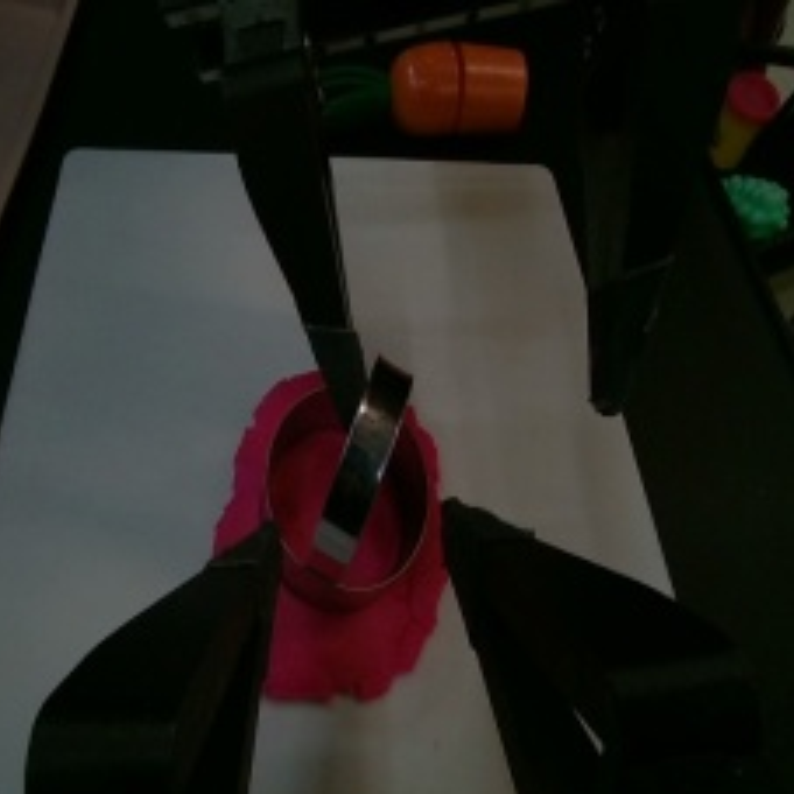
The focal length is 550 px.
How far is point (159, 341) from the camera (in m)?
0.24
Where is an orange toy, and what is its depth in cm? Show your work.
Position in the image: (452, 82)
Edges: (393, 89), (526, 89)
Apparent size = 526 − 393 = 133 px
Real size ≈ 7.3 cm
Depth = focal length × real size ÷ apparent size = 550 × 7.3 ÷ 133 = 30.2 cm
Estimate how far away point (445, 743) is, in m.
0.19
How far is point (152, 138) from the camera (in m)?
0.30
